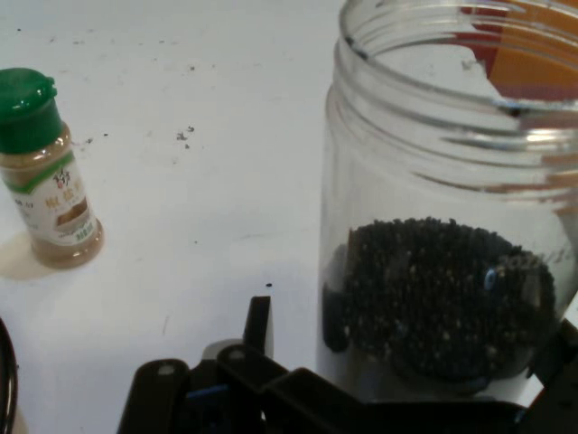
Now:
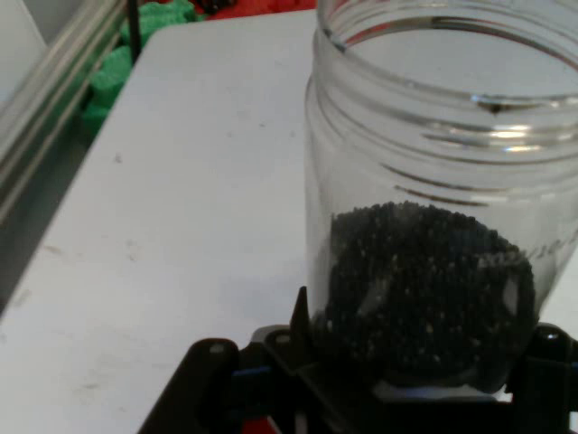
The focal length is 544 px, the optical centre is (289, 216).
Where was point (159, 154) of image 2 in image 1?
out of view
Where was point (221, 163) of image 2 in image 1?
out of view
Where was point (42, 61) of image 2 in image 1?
out of view
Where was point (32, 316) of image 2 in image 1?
out of view
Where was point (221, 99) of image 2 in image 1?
out of view
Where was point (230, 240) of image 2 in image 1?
out of view
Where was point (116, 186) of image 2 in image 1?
out of view
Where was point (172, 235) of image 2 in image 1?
out of view
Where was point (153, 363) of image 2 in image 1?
out of view
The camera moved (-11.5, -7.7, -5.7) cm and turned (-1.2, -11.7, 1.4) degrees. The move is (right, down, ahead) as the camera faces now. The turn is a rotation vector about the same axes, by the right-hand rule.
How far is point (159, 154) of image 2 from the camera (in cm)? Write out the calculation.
Match in image 1: out of view, so can't triangulate
Estimated depth ≈ 59.0 cm
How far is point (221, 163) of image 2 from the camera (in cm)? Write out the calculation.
Match in image 1: out of view, so can't triangulate
Estimated depth ≈ 56.1 cm
